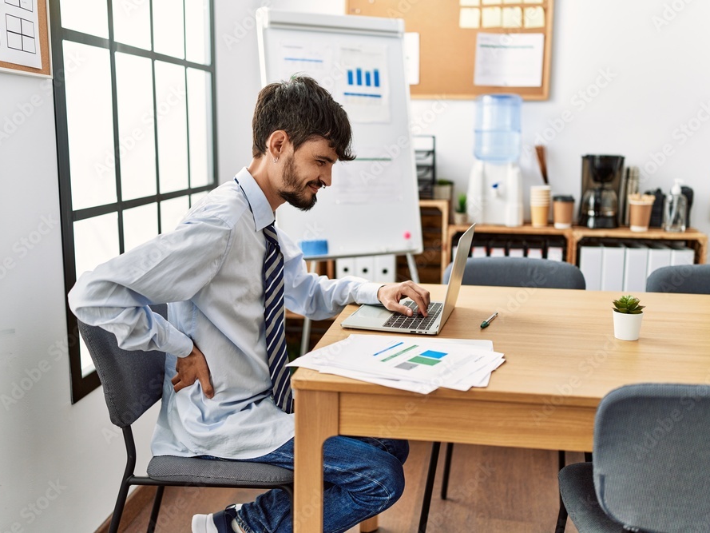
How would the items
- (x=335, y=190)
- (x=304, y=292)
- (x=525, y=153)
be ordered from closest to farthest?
(x=304, y=292), (x=335, y=190), (x=525, y=153)

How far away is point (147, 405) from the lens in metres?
1.62

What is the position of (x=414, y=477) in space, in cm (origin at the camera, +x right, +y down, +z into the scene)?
(22, 77, 256)

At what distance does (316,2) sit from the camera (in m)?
3.51

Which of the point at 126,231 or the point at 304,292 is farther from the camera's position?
the point at 126,231

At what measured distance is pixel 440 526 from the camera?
225cm

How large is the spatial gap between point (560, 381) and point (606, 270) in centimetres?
205

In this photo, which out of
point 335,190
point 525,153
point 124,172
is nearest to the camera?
point 124,172

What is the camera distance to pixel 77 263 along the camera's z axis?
201cm

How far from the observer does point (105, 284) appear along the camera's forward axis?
1.34 meters

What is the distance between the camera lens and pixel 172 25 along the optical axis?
2775 millimetres

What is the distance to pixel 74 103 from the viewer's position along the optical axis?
77.8 inches

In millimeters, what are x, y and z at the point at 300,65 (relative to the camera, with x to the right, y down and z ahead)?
(-220, -814, 2827)

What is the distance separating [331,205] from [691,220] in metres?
1.84

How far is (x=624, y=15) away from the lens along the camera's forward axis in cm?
337

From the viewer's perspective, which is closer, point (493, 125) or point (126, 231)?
point (126, 231)

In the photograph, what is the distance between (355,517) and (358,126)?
1.76 metres

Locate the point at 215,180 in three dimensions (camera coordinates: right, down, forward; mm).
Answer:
(-667, -408, 3332)

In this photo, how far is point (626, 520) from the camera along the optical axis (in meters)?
1.17

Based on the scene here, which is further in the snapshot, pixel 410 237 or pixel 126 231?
pixel 410 237

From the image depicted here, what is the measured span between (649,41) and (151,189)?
2448mm

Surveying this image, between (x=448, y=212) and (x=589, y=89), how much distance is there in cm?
93

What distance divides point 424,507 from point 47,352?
3.61ft
